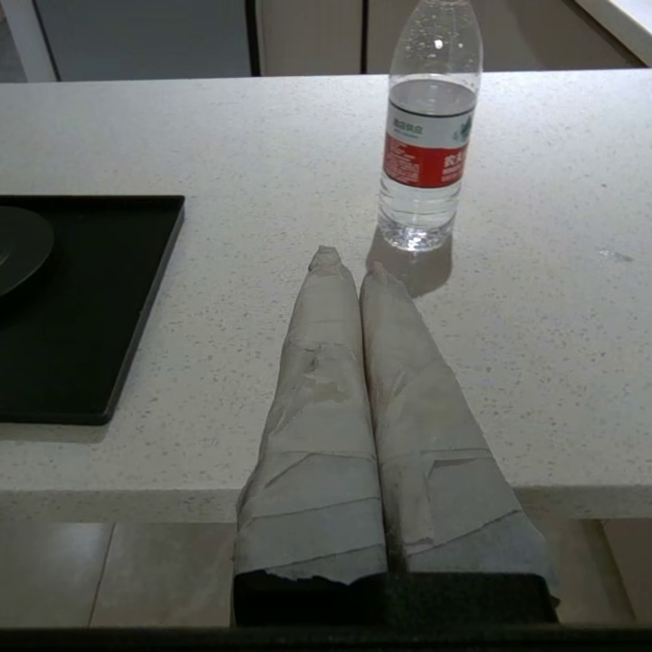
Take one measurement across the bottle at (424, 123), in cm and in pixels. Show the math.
Physical size ≈ 5.9 cm
Opposite edges: (387, 119), (471, 129)
Apparent size = √((471 − 387)² + (129 − 119)²) = 85 px
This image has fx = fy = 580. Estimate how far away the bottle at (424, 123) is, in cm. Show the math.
Depth = focal length × physical size ÷ apparent size = 580 × 5.9 ÷ 85 = 40.3 cm
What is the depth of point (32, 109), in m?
0.675
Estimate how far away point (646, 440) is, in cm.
33.5
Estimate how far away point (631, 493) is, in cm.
32.0
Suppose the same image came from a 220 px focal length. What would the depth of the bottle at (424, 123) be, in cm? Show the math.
Depth = focal length × physical size ÷ apparent size = 220 × 5.9 ÷ 85 = 15.3 cm
